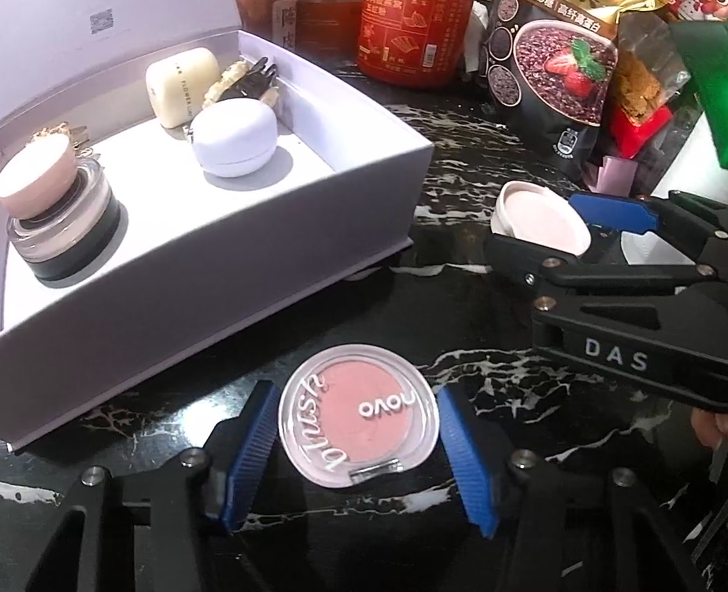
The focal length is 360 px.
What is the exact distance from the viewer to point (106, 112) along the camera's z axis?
0.636 ft

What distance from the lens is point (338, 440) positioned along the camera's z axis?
11.2cm

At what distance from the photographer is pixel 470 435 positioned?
0.288 ft

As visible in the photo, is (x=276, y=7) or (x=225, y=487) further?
(x=276, y=7)

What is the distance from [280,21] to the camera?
0.747 feet

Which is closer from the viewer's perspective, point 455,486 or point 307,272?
point 455,486

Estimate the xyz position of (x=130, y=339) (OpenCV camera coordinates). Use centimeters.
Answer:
(-7.9, 1.5, 10.2)

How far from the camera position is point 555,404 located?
0.446 feet

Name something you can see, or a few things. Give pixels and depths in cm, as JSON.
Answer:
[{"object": "blush compact", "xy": [358, 415], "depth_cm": 11.7}, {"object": "lilac box", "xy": [233, 293], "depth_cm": 12.1}]

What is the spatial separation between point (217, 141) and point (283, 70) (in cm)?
8.0

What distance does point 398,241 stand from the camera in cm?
17.0

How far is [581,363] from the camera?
0.10 m

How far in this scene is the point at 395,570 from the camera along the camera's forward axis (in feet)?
0.31

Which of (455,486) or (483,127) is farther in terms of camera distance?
(483,127)

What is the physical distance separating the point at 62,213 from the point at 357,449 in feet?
0.55

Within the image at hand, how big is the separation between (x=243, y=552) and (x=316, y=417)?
0.186 ft

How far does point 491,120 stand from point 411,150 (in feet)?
0.69

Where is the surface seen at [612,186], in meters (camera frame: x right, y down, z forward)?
(0.206, -0.090, 0.231)
